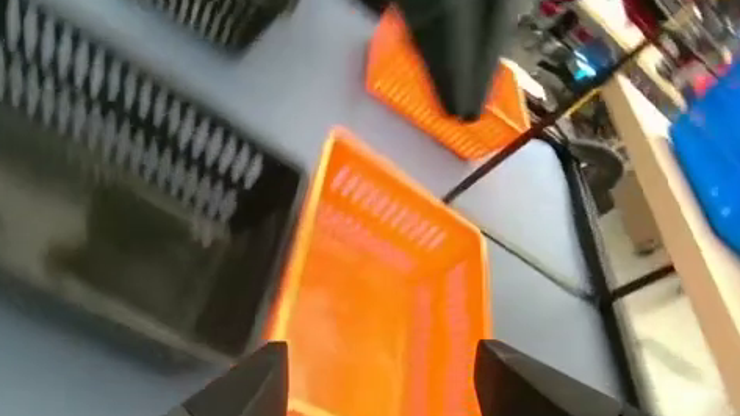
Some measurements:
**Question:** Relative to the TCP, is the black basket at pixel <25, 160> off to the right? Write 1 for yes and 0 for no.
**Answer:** 0

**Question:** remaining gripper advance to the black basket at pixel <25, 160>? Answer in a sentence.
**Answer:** Ignoring sideways offset, the black basket at pixel <25, 160> is ahead of the fingertips along the tool axis by 12.0 cm.

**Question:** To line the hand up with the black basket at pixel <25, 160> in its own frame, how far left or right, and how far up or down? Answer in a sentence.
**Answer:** The alignment correction needed for the black basket at pixel <25, 160> in the gripper's frame is 14.0 cm left and 2.6 cm up.

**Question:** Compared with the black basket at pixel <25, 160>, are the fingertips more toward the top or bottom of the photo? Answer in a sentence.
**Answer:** The fingertips are nearer the bottom of the photo than the black basket at pixel <25, 160>.

